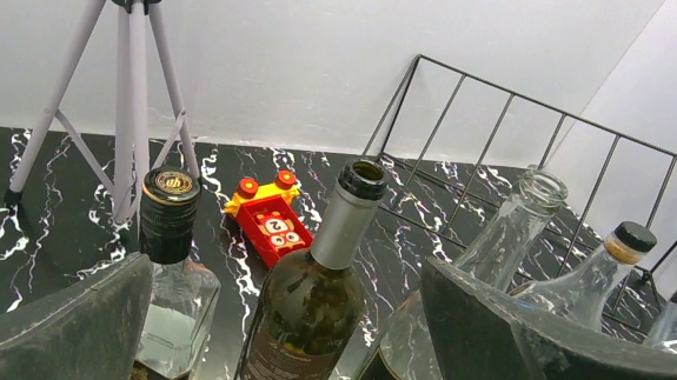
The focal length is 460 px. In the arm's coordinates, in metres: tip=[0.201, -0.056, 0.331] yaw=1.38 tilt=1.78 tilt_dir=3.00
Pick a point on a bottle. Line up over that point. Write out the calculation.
Bottle: at (309, 311)
Where the gripper would land: below the image
Offset right in the image ≈ 0.047 m
Offset up in the image ≈ 0.094 m
Image right, in the arm's axes = (cos(yaw), sin(yaw)) = (cos(1.38), sin(1.38)) = (0.190, 0.982)
Image up, in the arm's axes = (-sin(yaw), cos(yaw)) = (-0.982, 0.190)
Move = offset right × image right + offset up × image up = 0.047 × (0.190, 0.982) + 0.094 × (-0.982, 0.190) = (-0.083, 0.064) m
New position = tip + move = (0.201, -0.056) + (-0.083, 0.064) = (0.118, 0.008) m
Length of the move = √((-0.083)² + 0.064²) = 0.105 m
Lined up to begin with (within 0.02 m)? 0.105 ≥ 0.02, so no
